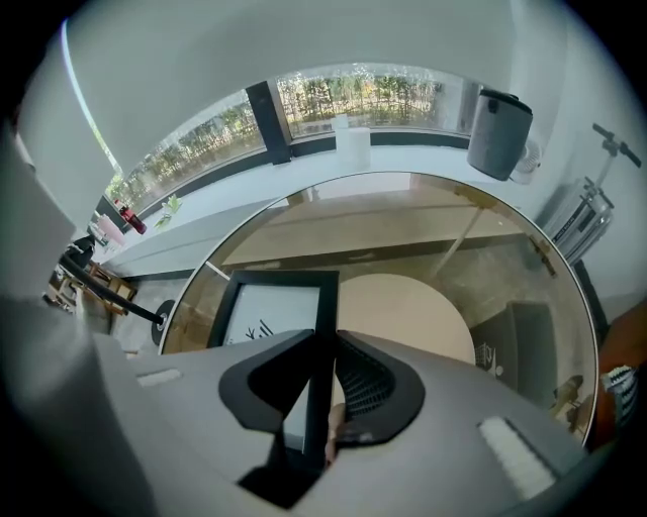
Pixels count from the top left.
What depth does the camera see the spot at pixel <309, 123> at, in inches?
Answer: 20.8 inches
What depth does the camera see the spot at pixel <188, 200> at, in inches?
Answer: 22.5 inches
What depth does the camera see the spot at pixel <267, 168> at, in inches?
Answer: 21.5 inches
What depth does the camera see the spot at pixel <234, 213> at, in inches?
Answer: 16.9 inches
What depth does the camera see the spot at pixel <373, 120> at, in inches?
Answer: 19.9 inches
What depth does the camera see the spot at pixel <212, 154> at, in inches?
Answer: 23.0 inches
